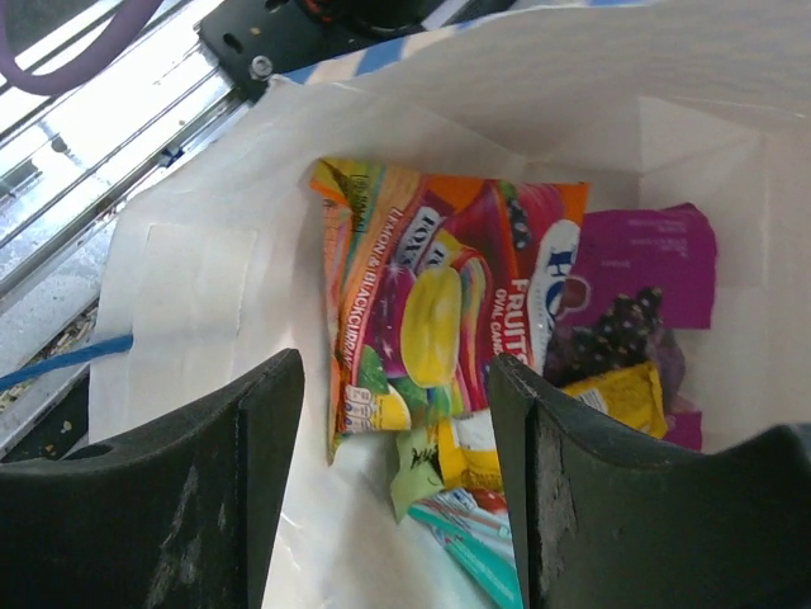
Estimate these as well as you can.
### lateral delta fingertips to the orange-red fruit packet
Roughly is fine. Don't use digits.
Right thirteen millimetres.

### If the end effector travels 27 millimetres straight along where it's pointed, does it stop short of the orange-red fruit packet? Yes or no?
Yes.

